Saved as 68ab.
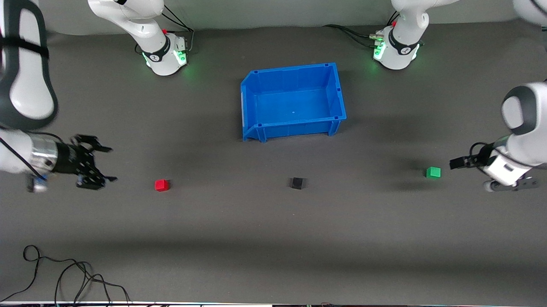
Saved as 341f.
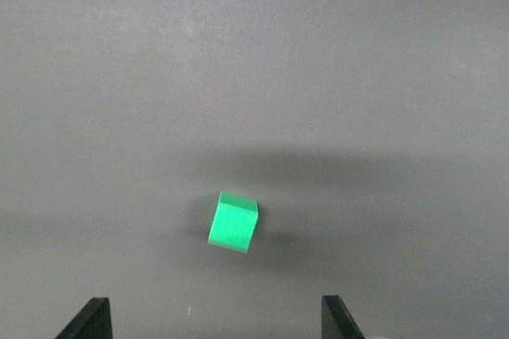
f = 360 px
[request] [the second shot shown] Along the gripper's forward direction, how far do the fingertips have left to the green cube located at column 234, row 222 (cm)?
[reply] About 13.4 cm
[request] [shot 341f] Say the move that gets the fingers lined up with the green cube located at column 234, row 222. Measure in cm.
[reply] Right by 0.6 cm; up by 1.9 cm
